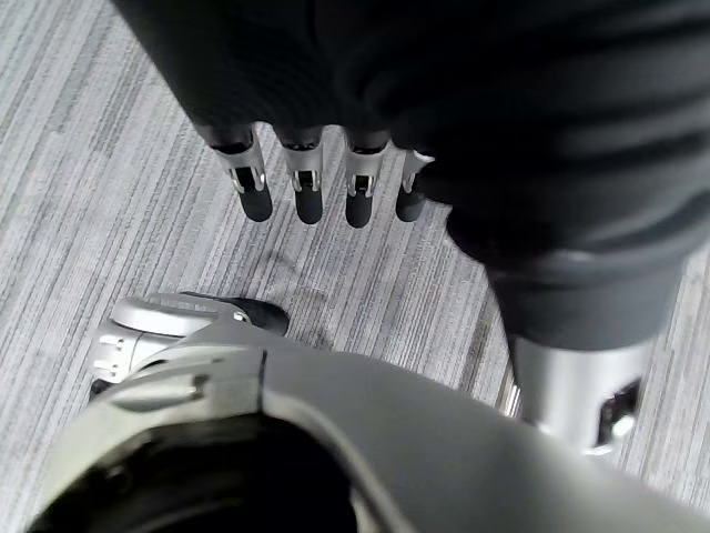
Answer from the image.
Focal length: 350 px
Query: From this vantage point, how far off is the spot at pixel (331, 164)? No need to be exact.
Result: Around 63cm.
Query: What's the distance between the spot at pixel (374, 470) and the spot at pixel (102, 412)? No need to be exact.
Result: Around 12cm.
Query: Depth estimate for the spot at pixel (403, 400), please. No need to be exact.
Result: Around 14cm.
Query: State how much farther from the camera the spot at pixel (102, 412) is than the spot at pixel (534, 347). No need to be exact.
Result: Around 6cm.
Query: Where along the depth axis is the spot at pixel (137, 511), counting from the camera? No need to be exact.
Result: Around 11cm.
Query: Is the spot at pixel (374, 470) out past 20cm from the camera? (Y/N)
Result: N.
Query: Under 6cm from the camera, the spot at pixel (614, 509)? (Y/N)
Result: N.
